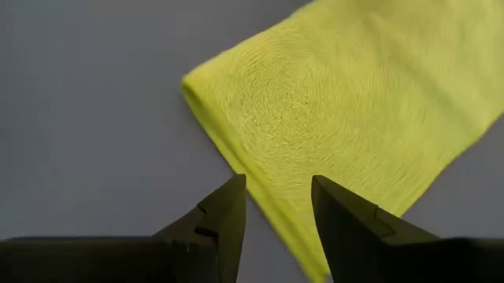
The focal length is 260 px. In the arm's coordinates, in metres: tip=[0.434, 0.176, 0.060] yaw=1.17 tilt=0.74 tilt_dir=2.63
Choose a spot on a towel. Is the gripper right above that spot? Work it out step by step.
Towel: at (354, 95)
Where the gripper would land: (263, 202)
Offset right in the image ~ 0.068 m
Offset up in the image ~ 0.078 m
Image right, in the arm's axes = (cos(yaw), sin(yaw)) = (cos(1.17), sin(1.17)) = (0.390, 0.921)
Image up, in the arm's axes = (-sin(yaw), cos(yaw)) = (-0.921, 0.390)
Move = offset right * image right + offset up * image up = 0.068 * (0.390, 0.921) + 0.078 * (-0.921, 0.390) = (-0.045, 0.093) m
Target = tip + move = (0.434, 0.176) + (-0.045, 0.093) = (0.389, 0.269) m
Length of the move = sqrt((-0.045)**2 + 0.093**2) = 0.103 m
Lined up (within 0.02 m)? 0.103 >= 0.02, so no
